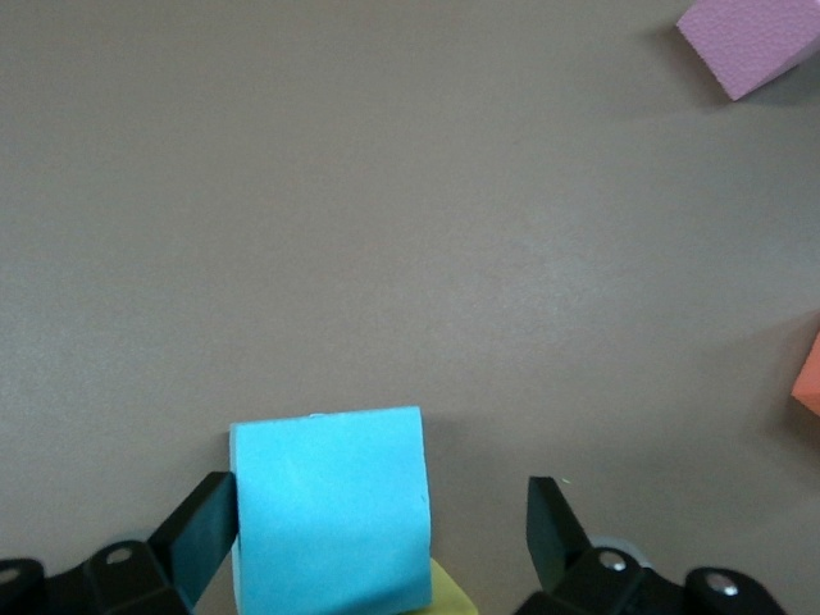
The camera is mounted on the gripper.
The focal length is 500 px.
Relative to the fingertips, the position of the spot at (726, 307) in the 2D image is higher.
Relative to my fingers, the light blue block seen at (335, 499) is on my left.
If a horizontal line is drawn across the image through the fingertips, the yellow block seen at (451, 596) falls below it.
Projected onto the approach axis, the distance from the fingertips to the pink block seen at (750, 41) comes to 12.2 cm.
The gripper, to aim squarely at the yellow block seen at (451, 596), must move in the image down.
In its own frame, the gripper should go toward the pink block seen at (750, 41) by 19.3 cm to the right and 20.0 cm up.
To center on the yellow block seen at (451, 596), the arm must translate right.
